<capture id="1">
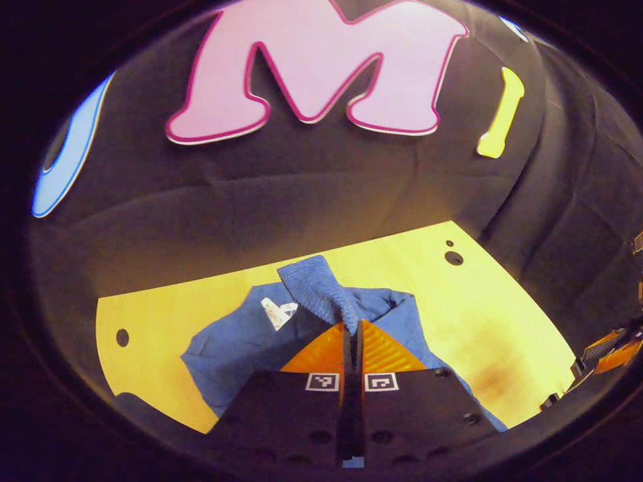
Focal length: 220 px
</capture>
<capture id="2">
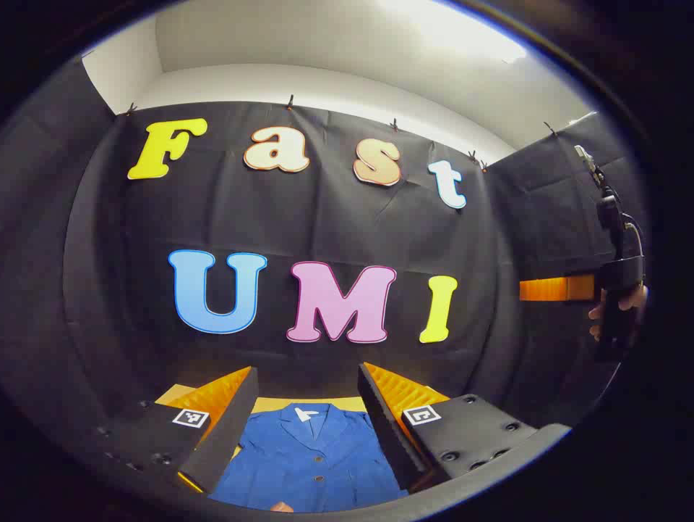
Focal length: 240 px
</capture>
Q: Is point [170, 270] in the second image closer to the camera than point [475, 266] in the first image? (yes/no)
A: No.
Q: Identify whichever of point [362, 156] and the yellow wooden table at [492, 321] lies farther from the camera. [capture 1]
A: yellow wooden table at [492, 321]
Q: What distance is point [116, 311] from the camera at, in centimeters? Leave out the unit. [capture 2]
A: 53.0
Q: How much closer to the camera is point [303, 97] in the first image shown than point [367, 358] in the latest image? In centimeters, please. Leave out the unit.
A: 60.9
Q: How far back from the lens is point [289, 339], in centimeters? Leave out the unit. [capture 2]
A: 72.1
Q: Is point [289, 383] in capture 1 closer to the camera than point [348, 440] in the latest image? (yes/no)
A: Yes.
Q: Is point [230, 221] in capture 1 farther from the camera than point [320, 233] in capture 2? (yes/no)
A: No.
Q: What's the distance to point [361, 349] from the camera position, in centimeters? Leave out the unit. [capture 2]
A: 78.3
